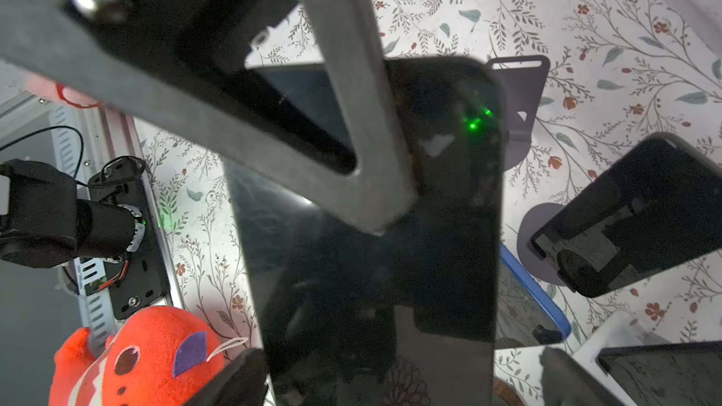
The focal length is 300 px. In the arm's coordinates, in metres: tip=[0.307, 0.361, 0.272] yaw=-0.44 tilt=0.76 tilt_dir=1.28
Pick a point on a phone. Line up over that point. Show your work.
Phone: at (664, 209)
Spot straight below the gripper: (401, 365)
Gap right in the picture ~ 0.152 m
Gap up in the picture ~ 0.064 m
Picture right, in the arm's axes = (cos(yaw), sin(yaw)) = (cos(-0.44), sin(-0.44)) = (0.905, -0.426)
Picture up, in the arm's axes = (-sin(yaw), cos(yaw)) = (0.426, 0.905)
Move = gap right * picture right + gap up * picture up = 0.152 * (0.905, -0.426) + 0.064 * (0.426, 0.905) = (0.165, -0.007) m
Goal = tip + move = (0.307, 0.361) + (0.165, -0.007) = (0.472, 0.354) m
Distance to move = sqrt(0.165**2 + (-0.007)**2) = 0.165 m
Lined up before the move (within 0.02 m)? 0.165 >= 0.02, so no
